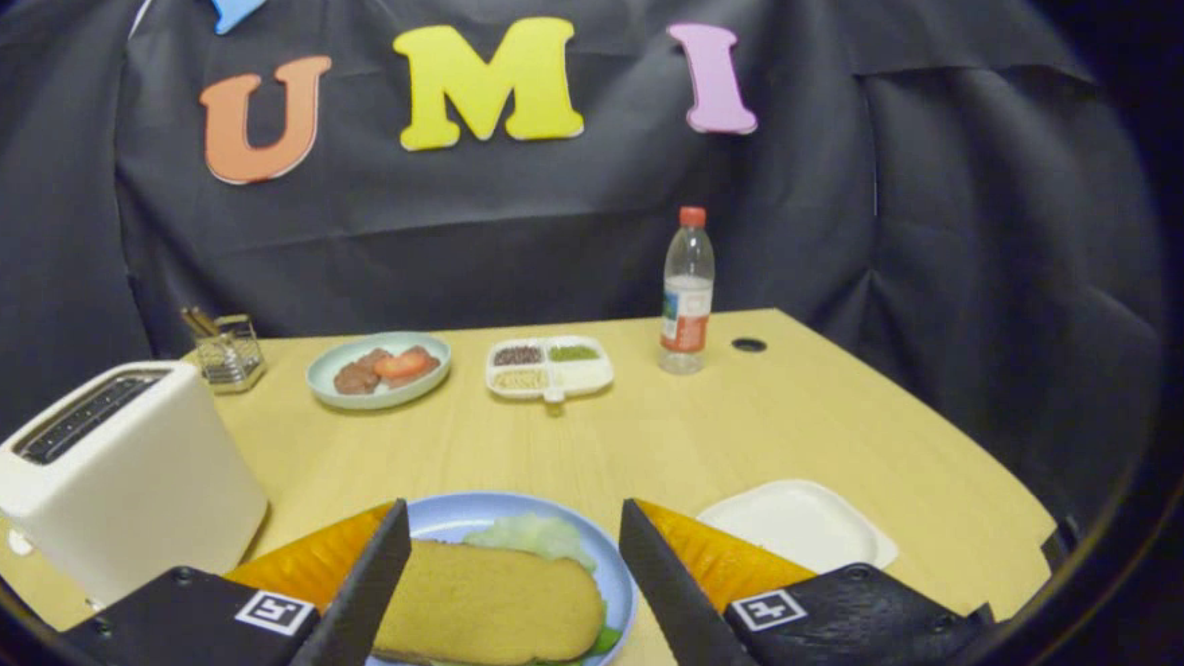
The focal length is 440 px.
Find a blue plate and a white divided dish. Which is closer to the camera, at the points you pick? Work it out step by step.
Blue plate: pixel (446, 515), depth ~ 28.7 cm
White divided dish: pixel (548, 377), depth ~ 52.8 cm
Depths: 28.7 < 52.8
Answer: blue plate
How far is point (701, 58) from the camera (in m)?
0.694
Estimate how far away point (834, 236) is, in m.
0.793
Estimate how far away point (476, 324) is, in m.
0.861
